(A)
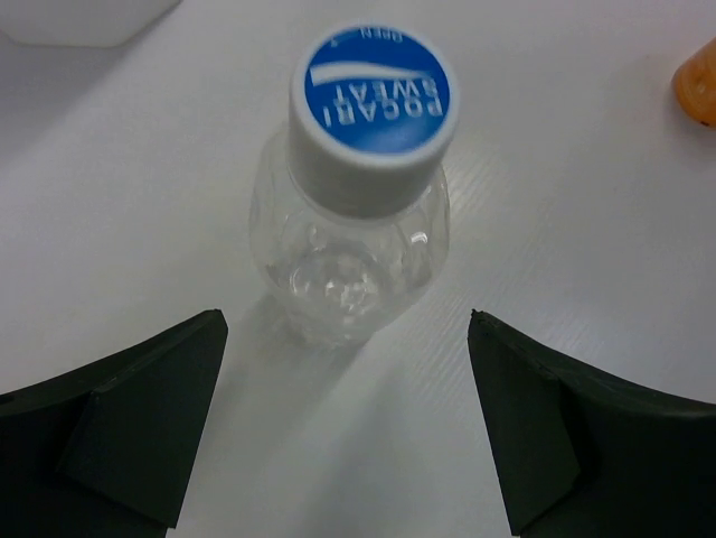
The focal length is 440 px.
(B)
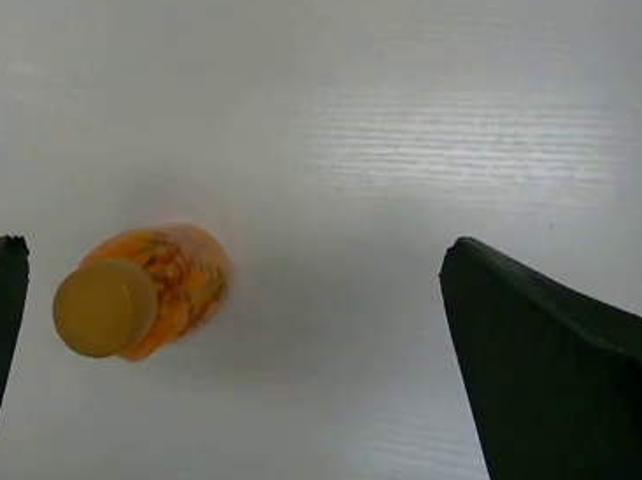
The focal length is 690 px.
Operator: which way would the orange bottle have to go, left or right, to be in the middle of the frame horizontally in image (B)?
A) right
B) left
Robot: A
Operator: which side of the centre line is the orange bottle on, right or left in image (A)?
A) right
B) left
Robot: A
